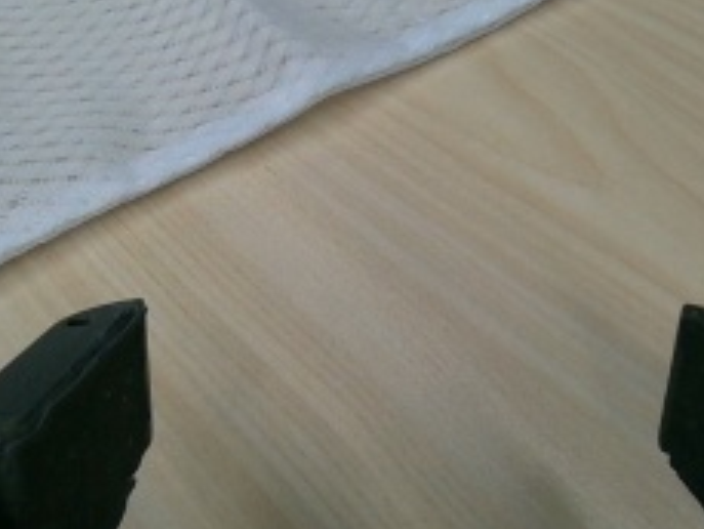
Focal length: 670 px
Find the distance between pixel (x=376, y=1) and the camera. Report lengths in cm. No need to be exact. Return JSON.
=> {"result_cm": 18}
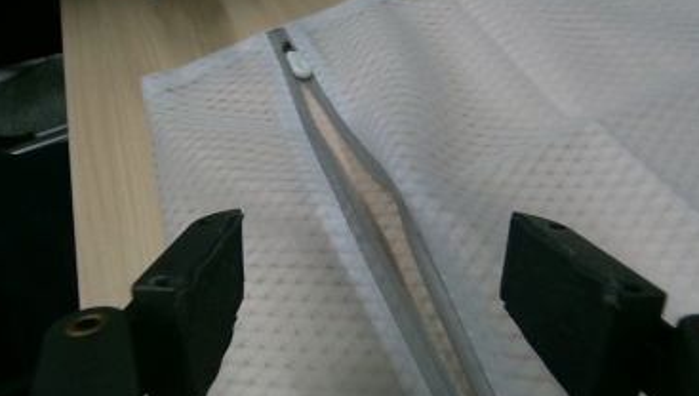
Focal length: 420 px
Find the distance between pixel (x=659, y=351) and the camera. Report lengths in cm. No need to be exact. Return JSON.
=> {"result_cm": 7}
